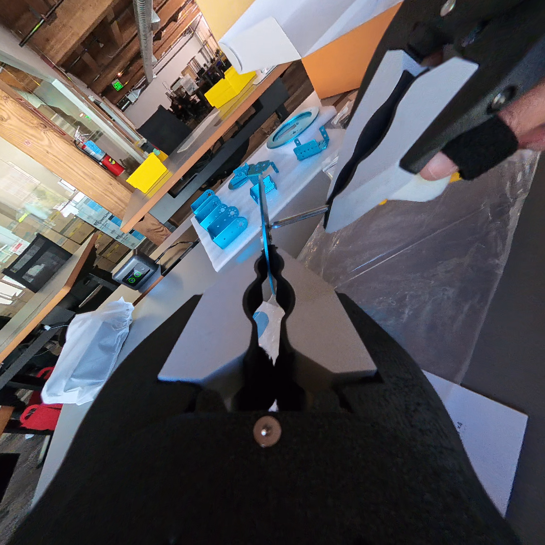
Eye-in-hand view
The image puts the spot at (49, 29) at a depth of 457.3 centimetres.
Depth-wise, of the spot at (379, 353) and the spot at (484, 263), the nearer is the spot at (379, 353).
As the crow flies, the spot at (534, 435) to the spot at (263, 255) is 15.8 centimetres.
